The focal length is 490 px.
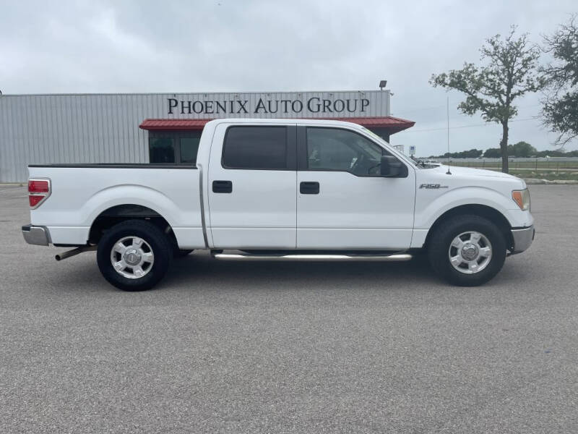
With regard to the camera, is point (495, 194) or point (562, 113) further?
point (562, 113)

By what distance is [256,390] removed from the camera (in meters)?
3.22

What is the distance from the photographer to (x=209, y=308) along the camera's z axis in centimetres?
501

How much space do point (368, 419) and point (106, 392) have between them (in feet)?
5.52

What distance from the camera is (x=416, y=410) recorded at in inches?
117

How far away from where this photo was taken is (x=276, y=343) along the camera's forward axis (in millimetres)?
4027

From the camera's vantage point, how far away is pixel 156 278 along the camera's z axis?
222 inches

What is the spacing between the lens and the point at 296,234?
5.62 m

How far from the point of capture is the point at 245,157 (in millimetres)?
5703

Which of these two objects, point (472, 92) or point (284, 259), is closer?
point (284, 259)

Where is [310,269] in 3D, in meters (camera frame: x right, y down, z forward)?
(0.29, 0.72, 6.73)

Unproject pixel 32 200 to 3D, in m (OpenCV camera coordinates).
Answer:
(-2.90, -0.19, 5.56)

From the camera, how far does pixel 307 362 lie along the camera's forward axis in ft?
12.0

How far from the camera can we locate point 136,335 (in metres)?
4.25

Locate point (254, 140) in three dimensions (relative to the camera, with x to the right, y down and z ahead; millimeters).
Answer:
(-400, -889, 5734)

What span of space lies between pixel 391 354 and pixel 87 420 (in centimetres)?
219

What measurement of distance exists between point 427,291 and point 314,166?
1911mm

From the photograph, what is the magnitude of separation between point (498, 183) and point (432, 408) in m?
3.47

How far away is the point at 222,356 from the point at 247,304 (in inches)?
53.7

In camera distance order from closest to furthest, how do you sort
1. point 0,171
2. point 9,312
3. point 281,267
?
point 9,312
point 281,267
point 0,171

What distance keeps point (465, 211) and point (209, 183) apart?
3.03 m

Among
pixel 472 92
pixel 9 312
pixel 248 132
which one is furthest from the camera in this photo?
pixel 472 92

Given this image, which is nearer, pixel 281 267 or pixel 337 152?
pixel 337 152
